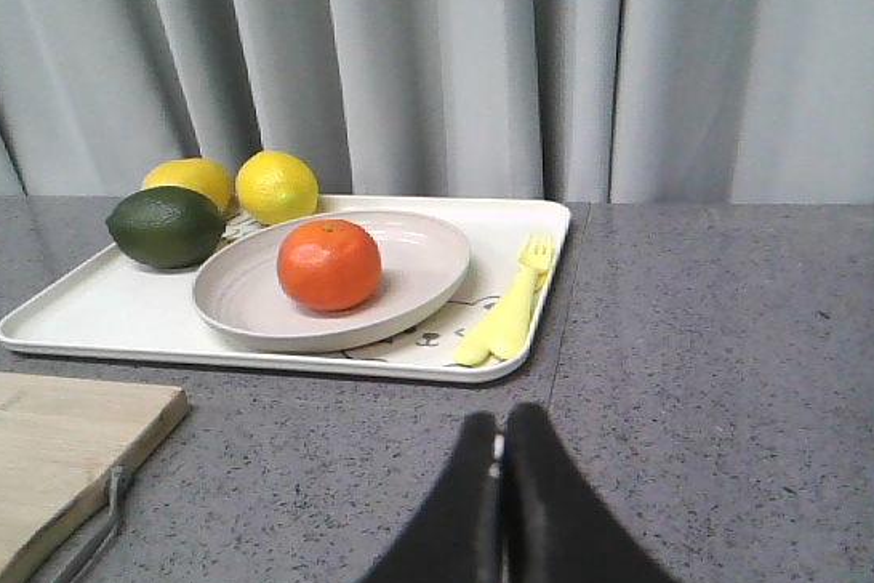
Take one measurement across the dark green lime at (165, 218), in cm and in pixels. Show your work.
Actual size ≈ 6.4 cm
Edge pixels: (165, 186), (165, 268)
Size in the image = 268 - 186 = 82 px
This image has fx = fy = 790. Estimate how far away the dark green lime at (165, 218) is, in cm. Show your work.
Distance = focal length * actual size / size in the image = 790 * 6.4 / 82 = 61.7 cm
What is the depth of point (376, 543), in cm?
36.4
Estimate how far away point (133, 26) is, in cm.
74.6
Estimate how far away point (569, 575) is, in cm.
7.2
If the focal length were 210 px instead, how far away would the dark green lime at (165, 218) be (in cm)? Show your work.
Distance = focal length * actual size / size in the image = 210 * 6.4 / 82 = 16.4 cm
